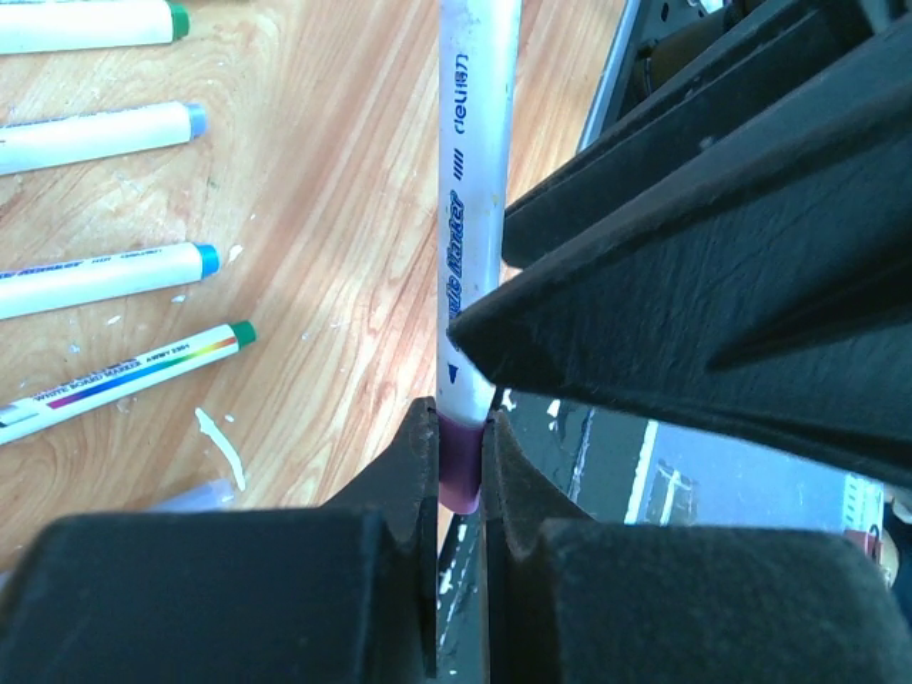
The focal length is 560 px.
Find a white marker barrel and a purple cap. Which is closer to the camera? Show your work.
White marker barrel: at (109, 134), depth ≈ 17.3 cm
Purple cap: at (460, 442), depth ≈ 11.6 cm
Compare the depths: 11.6 < 17.3
Answer: purple cap
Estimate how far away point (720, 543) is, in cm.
3.3
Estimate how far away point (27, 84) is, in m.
0.17
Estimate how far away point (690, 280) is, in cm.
6.6
